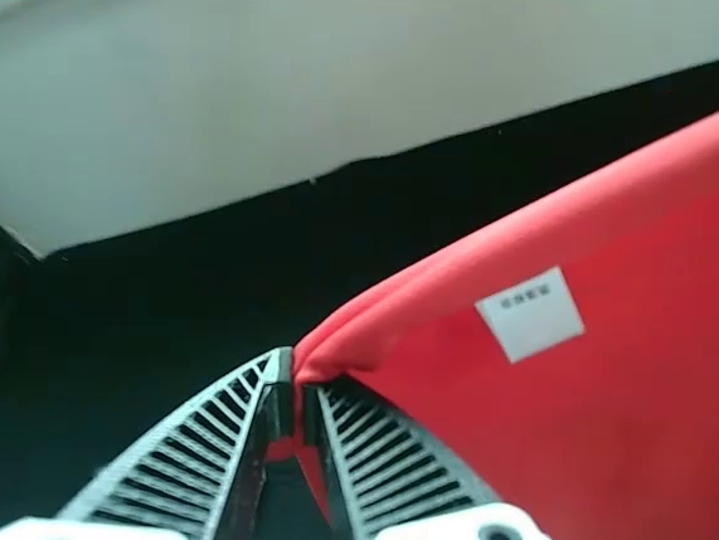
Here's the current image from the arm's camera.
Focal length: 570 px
Estimate how far from the lens the pale wall seen at [325, 74] is. (Unit: meters)
Answer:
0.585 meters
ok so the spot at [300, 302] and the spot at [350, 491], which one is further away from the camera in this shot
Answer:
The spot at [300, 302]
How far into the scene is the spot at [208, 523], counting from the camera, in meters?
Answer:
0.081 meters
Answer this for the image: the spot at [396, 495] closer to the camera than the spot at [113, 436]? Reply YES or NO.
Answer:
YES
How far does the spot at [208, 523] sit from the pale wall seen at [325, 74], in meters?
Answer:
0.558 meters
Depth reading at the spot at [479, 198], in meters?
Answer:
0.584 meters
How far is the spot at [122, 424] located from the spot at [479, 198], in meters?
Answer:
0.433 meters
Estimate the true distance between the spot at [113, 436] and the spot at [300, 302]. (Unit: meters)
Answer:
0.232 meters
